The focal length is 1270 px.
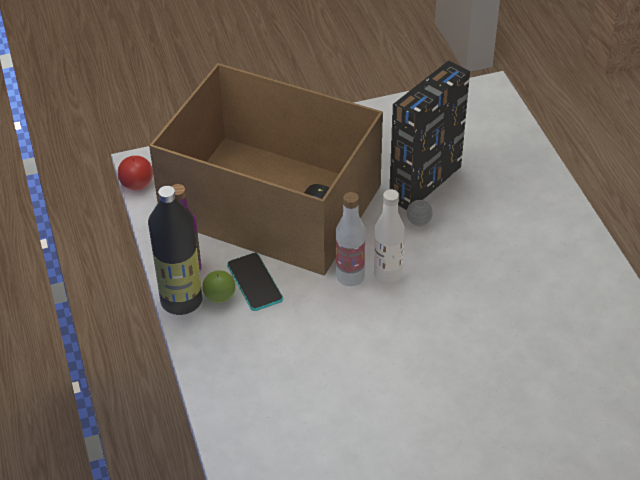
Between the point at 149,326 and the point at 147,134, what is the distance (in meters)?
0.828

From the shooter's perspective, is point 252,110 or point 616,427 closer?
point 616,427

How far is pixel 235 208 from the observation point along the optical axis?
2.657 metres

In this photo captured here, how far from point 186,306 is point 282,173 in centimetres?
45.4

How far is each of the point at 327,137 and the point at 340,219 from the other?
25.0 centimetres

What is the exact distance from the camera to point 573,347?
2.540 metres

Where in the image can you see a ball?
[419,212]

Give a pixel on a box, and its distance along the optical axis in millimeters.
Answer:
(428,133), 2693 millimeters

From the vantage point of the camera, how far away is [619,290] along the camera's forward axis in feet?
8.670

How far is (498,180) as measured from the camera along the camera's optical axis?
287.4 cm

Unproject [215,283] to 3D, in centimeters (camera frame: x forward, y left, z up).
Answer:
(258.9, 21.3, -8.9)

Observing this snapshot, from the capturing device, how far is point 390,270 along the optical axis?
2633 mm

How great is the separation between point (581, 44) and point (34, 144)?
193.1 cm

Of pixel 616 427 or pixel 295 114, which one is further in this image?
pixel 295 114

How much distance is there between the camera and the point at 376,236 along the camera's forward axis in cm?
258.4

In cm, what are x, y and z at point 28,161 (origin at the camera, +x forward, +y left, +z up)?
(217.6, 49.9, 13.4)

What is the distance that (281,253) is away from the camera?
2.692 metres

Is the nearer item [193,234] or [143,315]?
[193,234]

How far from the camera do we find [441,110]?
2688mm
